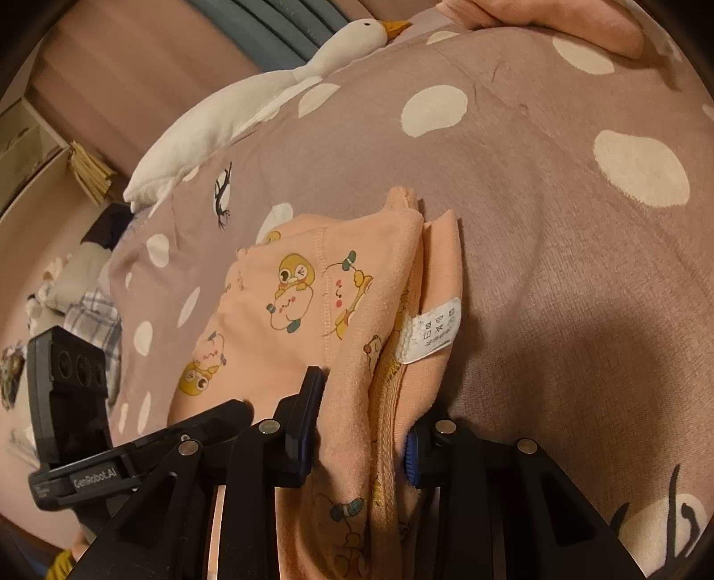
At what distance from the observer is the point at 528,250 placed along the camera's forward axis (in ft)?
0.322

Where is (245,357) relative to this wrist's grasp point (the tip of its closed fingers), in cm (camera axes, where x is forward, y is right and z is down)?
(1.8, -6.5, -0.7)

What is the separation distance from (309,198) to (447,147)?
0.139m

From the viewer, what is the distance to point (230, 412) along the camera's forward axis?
123mm

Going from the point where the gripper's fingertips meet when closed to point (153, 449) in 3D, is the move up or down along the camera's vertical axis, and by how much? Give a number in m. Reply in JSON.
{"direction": "down", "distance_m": 0.026}

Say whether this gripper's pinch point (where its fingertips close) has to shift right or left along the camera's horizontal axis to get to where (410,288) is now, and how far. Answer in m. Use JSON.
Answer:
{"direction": "right", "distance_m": 0.020}

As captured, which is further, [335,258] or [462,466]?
[335,258]

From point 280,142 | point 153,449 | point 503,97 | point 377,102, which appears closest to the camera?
point 153,449

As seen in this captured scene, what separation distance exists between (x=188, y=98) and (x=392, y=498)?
143.0cm

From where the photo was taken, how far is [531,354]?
0.081 meters

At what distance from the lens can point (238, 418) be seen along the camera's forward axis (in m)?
0.124

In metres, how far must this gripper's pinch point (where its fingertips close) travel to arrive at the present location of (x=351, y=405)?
0.046

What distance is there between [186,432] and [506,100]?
30.1 cm

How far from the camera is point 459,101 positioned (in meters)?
0.171

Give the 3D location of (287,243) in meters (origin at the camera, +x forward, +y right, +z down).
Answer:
(0.165, -0.043, -0.039)

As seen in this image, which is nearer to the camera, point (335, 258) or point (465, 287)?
point (465, 287)

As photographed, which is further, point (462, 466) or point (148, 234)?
point (148, 234)

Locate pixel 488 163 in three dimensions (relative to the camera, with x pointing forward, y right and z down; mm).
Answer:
(137, 80, -87)

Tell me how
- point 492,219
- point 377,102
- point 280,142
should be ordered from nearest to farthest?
point 492,219 < point 377,102 < point 280,142

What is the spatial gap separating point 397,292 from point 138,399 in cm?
50.9

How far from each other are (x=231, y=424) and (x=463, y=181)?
18.7cm

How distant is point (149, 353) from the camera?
408 millimetres

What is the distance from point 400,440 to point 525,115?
216 millimetres

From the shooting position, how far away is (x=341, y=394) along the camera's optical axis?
85mm

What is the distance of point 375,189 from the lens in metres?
0.194

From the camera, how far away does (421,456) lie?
0.070 m

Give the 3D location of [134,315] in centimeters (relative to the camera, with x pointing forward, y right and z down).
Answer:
(45.0, -47.7, 2.0)
